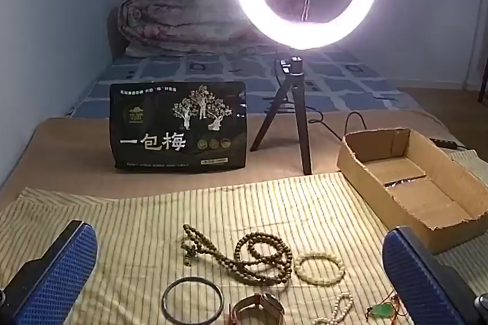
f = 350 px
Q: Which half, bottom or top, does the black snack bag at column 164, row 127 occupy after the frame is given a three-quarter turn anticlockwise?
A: top
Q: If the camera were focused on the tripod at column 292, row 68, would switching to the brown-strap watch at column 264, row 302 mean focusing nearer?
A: yes
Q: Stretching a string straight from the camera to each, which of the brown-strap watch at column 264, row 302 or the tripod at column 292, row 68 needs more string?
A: the tripod
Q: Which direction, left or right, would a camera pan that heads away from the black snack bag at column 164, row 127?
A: right
